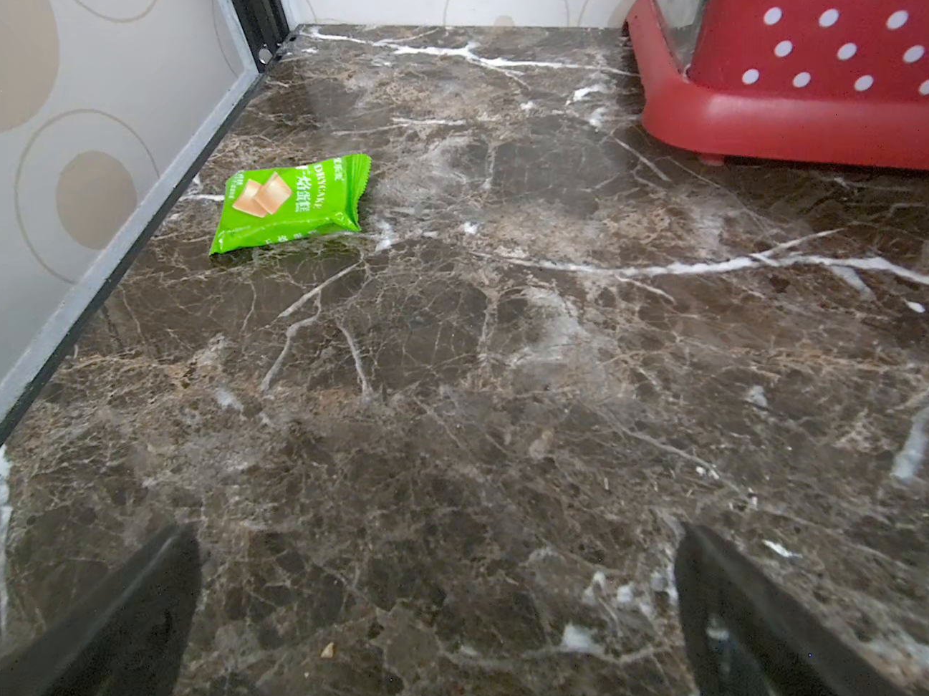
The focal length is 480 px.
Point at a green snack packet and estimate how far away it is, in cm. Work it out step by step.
Location: (291, 203)
Endpoints: (220, 214), (364, 191)
Size in pixels = sqrt((364 - 220)^2 + (214 - 191)^2) = 146 px
True size: about 7.7 cm
Depth = focal length * true size / size in pixels = 480 * 7.7 / 146 = 25.3 cm
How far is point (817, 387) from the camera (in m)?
0.180
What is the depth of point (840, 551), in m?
0.148
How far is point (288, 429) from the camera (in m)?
0.188
